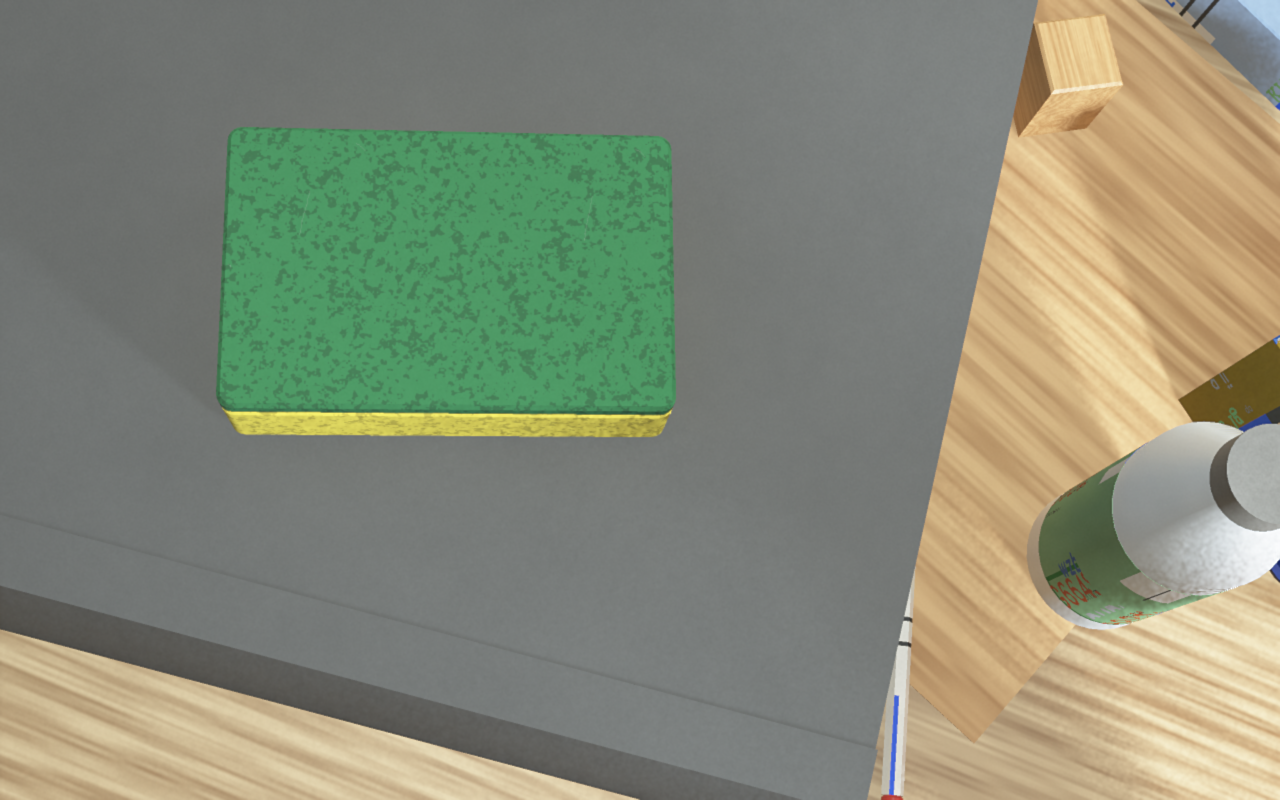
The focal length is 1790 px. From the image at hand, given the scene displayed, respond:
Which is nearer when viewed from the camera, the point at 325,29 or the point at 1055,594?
the point at 325,29

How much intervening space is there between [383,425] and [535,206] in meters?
0.064

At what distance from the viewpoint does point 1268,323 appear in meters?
0.702

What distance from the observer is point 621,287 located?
427mm

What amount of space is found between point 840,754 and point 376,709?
151 mm

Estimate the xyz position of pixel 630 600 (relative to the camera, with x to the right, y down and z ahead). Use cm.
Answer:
(-0.2, 4.9, 44.0)

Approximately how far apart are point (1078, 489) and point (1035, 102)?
0.156 m

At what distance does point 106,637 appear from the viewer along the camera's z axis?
1.698ft

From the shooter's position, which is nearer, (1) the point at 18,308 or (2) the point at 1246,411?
(1) the point at 18,308

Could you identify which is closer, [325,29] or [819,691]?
[819,691]

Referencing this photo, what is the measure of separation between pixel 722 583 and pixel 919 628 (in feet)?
0.775

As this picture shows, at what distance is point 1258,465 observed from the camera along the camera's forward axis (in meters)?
0.521

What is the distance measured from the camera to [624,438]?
0.450 m

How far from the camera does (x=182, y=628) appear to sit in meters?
0.428

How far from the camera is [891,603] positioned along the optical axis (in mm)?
445

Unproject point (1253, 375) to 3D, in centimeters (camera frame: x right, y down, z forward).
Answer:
(21.7, -0.9, 63.1)

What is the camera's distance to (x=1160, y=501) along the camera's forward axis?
0.554 meters

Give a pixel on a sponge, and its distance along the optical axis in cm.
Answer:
[446, 283], 42.4 cm
